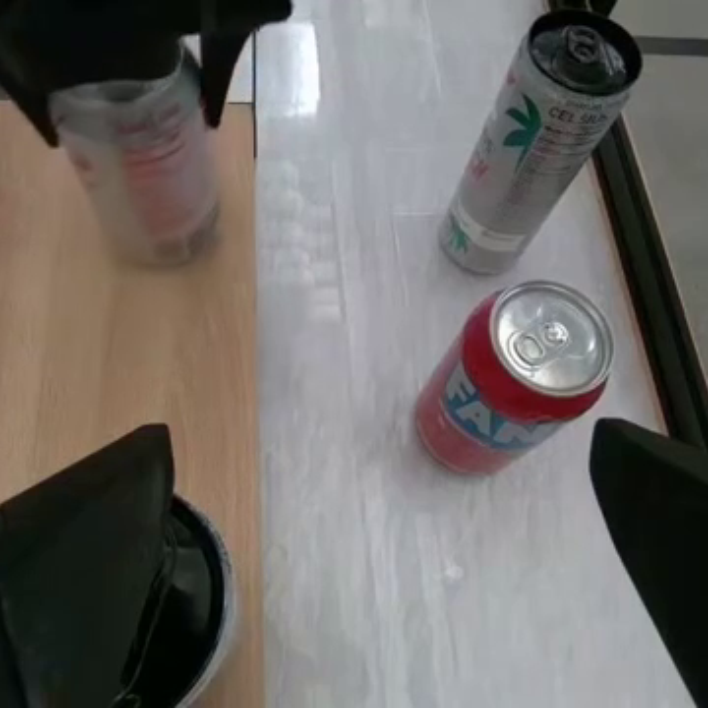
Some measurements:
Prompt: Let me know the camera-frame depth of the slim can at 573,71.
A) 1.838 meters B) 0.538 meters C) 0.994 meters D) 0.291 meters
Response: D) 0.291 meters

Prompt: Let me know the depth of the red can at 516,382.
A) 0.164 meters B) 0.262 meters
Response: B) 0.262 meters

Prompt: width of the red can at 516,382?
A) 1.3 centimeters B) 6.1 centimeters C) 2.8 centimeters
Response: B) 6.1 centimeters

